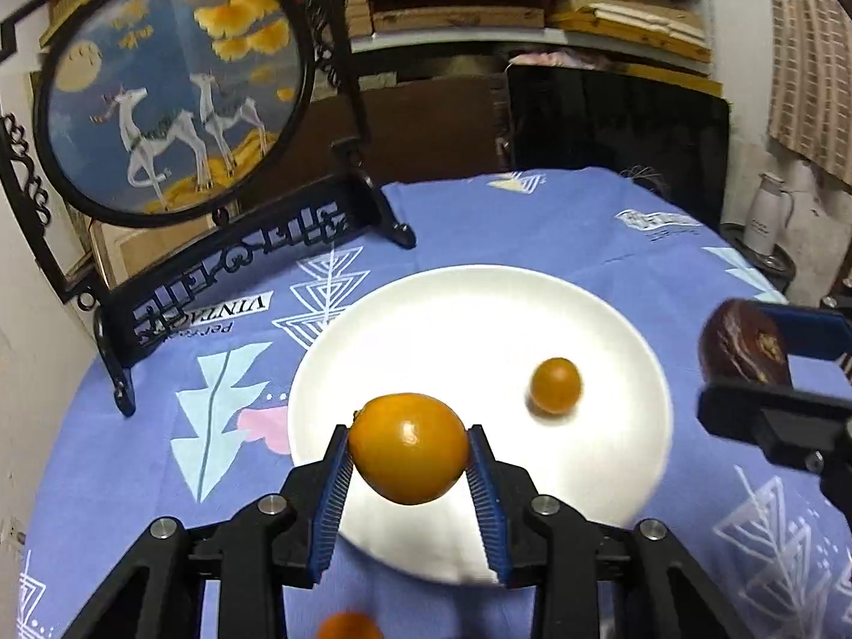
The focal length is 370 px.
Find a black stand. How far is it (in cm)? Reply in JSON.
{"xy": [173, 101], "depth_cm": 24.6}
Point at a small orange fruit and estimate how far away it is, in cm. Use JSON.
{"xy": [557, 385], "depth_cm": 21.6}
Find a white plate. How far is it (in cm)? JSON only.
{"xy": [611, 335], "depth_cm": 25.4}
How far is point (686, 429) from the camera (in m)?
0.21
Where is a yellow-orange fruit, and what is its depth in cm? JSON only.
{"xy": [408, 447], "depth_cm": 10.0}
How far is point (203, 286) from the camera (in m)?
0.37
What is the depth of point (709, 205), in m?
1.03
